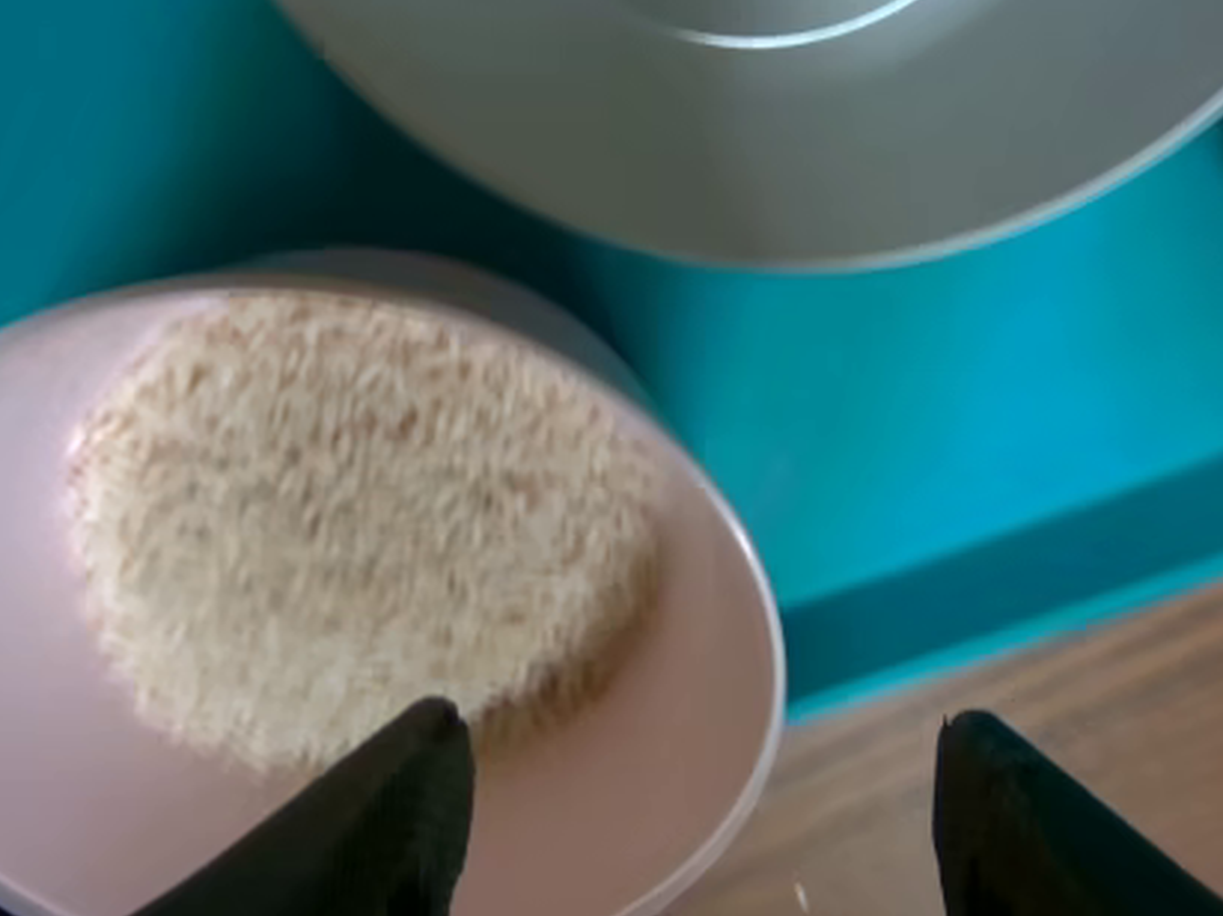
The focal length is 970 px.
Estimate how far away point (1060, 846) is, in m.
0.067
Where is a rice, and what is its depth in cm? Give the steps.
Pixel: (364, 492)
Opposite edges: (72, 530), (653, 530)
Apparent size = 653 - 72 = 581 px
Actual size: about 8.8 cm
Depth = focal length * actual size / apparent size = 970 * 8.8 / 581 = 14.7 cm
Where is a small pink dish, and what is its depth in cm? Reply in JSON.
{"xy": [40, 792], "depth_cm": 13.6}
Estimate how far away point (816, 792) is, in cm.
21.7
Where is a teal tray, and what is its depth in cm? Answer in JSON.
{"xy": [1045, 423], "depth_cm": 17.3}
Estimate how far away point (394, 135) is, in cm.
13.9
